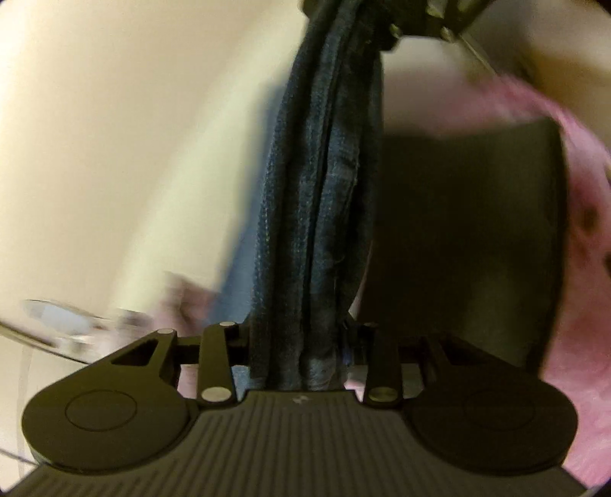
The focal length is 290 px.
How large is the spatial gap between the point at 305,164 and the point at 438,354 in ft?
0.24

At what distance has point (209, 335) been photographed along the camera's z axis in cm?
9.3

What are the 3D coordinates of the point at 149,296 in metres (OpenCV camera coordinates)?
(-0.400, 0.130, 0.661)

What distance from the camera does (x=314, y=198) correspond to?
0.10 meters

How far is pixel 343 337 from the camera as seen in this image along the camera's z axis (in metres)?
0.11

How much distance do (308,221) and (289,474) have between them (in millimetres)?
75

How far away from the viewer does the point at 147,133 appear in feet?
1.62

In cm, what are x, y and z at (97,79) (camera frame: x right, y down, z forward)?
(-40.8, -33.0, 38.4)

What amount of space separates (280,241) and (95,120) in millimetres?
613

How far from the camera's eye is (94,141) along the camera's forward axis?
0.47m

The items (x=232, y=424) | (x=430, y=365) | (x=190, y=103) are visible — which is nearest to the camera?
(x=232, y=424)

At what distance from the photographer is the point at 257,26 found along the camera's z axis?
381 mm

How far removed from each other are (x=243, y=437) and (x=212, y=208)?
0.48m

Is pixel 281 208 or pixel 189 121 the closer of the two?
pixel 281 208

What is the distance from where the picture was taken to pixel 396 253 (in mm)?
221

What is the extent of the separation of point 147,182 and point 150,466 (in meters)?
0.65

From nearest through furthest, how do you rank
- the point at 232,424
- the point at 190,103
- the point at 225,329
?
the point at 232,424 < the point at 225,329 < the point at 190,103

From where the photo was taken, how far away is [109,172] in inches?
21.01

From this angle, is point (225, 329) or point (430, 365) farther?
point (225, 329)

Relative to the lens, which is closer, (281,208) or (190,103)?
(281,208)

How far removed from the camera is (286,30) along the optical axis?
357 millimetres

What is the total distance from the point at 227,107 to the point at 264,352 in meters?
0.46

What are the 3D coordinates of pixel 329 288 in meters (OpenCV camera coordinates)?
(0.010, 0.015, 0.103)
